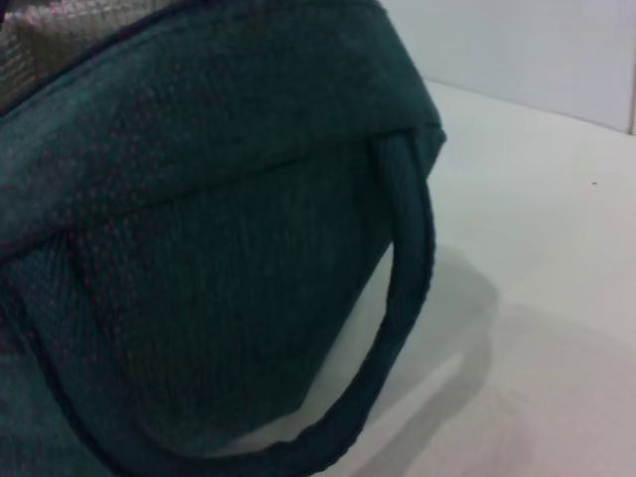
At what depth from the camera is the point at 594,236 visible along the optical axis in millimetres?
337

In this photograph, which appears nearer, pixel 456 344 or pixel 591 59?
pixel 456 344

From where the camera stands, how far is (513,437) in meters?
0.238

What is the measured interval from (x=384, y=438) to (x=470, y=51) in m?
0.364

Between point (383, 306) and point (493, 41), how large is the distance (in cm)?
27.5

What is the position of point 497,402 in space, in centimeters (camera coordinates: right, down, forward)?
(7.2, 6.8, 25.3)

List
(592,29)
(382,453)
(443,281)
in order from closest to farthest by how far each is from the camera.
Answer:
1. (382,453)
2. (443,281)
3. (592,29)

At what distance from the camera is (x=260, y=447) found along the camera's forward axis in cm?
25.1

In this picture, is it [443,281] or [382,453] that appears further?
[443,281]

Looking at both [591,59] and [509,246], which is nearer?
[509,246]

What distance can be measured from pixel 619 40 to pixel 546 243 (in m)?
0.163

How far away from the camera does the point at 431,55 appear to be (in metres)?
0.544

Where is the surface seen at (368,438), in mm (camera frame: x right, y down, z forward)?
(18, 81, 247)

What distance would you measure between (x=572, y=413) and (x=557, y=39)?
0.294 meters

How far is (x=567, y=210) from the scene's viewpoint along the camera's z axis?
1.187 feet

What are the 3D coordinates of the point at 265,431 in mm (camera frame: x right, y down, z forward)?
(-25, 81, 256)

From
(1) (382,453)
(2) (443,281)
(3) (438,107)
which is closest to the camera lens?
(1) (382,453)

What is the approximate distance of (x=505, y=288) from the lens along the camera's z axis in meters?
0.311

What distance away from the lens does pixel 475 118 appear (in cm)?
48.3

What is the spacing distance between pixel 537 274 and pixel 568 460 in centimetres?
11.2

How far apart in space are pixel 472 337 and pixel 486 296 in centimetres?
3.1

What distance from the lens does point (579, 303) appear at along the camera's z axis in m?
0.295

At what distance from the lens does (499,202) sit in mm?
379
